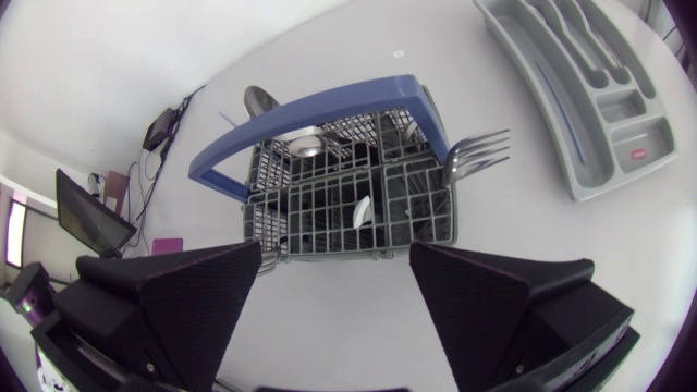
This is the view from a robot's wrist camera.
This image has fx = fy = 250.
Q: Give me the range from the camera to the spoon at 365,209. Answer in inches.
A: 8.0 inches from the camera.
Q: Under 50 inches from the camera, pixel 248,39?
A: Yes.
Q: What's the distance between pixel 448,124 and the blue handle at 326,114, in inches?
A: Best guess: 9.8 inches.
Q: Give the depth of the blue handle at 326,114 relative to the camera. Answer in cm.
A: It's 12.9 centimetres away.
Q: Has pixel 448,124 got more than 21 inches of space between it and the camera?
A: No.
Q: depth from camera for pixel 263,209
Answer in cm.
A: About 26.1 centimetres.
